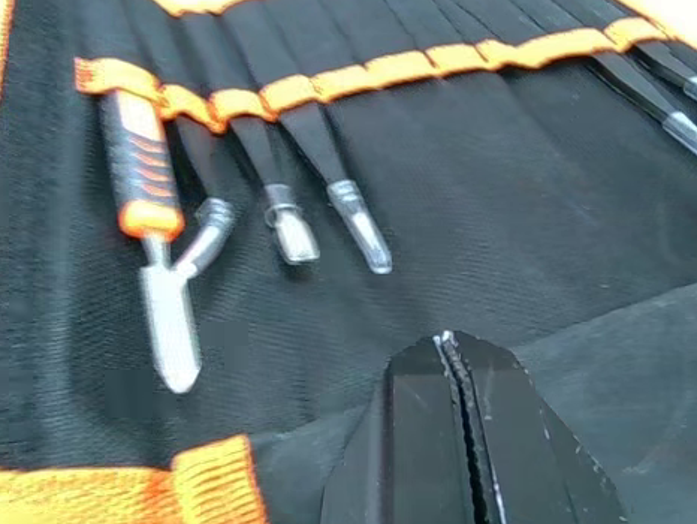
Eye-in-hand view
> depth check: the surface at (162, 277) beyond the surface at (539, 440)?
yes
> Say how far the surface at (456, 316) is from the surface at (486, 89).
0.074 meters
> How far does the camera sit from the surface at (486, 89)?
0.159 meters
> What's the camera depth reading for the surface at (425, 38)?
0.173 meters
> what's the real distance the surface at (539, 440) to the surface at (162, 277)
0.074 meters
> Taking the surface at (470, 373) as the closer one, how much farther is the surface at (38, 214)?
0.035 meters
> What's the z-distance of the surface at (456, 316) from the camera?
0.113 meters
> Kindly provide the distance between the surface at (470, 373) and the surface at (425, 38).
0.124 meters
